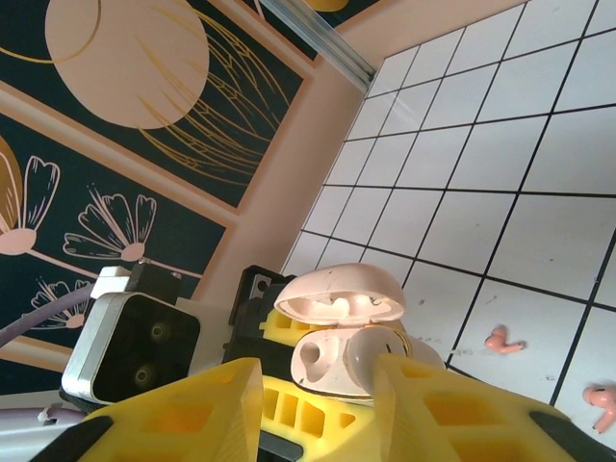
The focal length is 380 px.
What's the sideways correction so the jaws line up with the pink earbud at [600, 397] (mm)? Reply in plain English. That's 214 millimetres to the right.
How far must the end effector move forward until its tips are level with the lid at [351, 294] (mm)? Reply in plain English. 36 millimetres forward.
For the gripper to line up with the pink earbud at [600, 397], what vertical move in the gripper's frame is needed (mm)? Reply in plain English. Go 159 millimetres down.
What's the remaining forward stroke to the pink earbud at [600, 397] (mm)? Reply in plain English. Around 129 millimetres forward.
